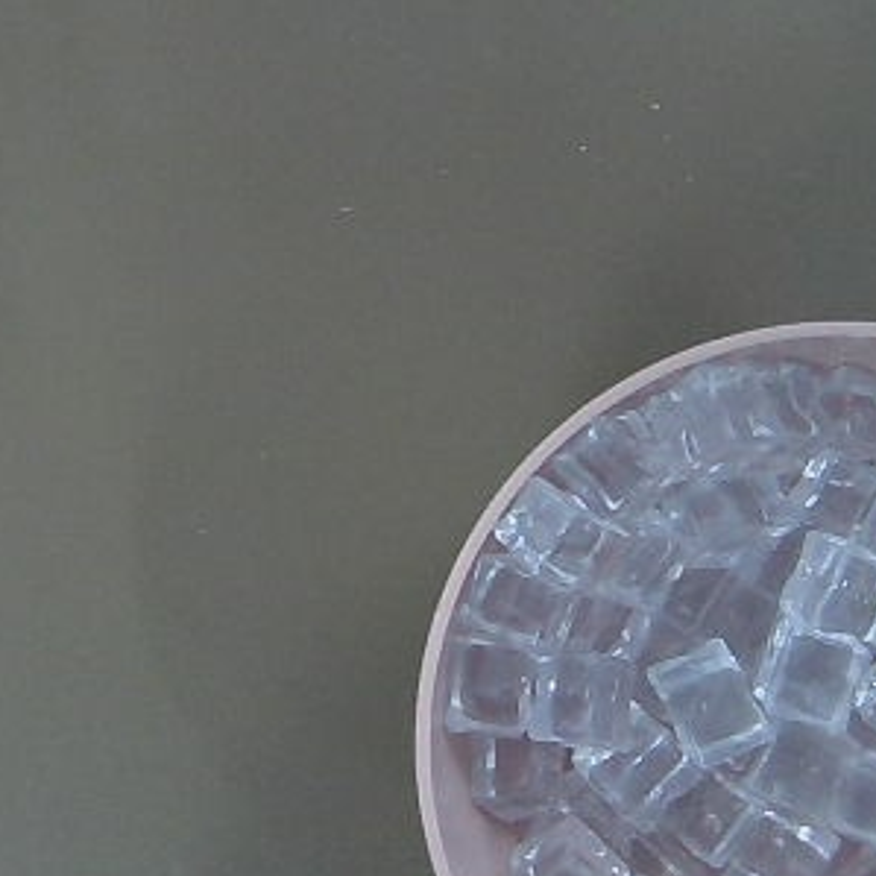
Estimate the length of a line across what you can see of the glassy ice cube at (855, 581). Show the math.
Physical size: about 2.2 cm
Opposite edges: (841, 634), (864, 549)
Apparent size = sqrt((864 - 841)^2 + (634 - 549)^2) = 88 px
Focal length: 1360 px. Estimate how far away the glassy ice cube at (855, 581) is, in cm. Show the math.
Distance = focal length * physical size / apparent size = 1360 * 2.2 / 88 = 34.0 cm
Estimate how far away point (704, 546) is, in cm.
35.0
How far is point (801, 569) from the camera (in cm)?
35.0
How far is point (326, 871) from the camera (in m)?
0.414
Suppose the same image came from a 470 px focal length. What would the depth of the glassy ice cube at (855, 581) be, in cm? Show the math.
Distance = focal length * physical size / apparent size = 470 * 2.2 / 88 = 11.8 cm
